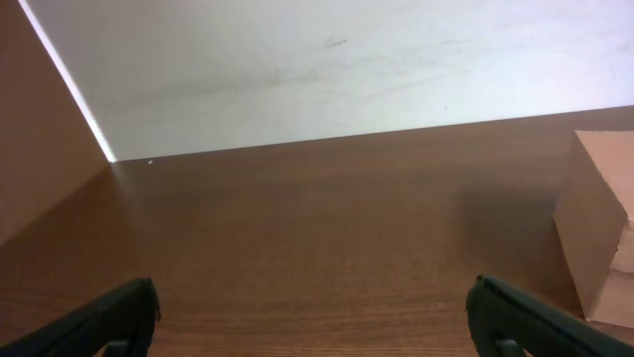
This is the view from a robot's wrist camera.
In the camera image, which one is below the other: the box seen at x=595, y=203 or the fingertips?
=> the fingertips
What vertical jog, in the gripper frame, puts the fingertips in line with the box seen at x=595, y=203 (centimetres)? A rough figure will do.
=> down: 5 centimetres
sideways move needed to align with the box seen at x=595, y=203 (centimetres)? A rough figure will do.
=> right: 21 centimetres
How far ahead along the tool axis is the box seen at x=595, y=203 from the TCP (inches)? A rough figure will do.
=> 6 inches
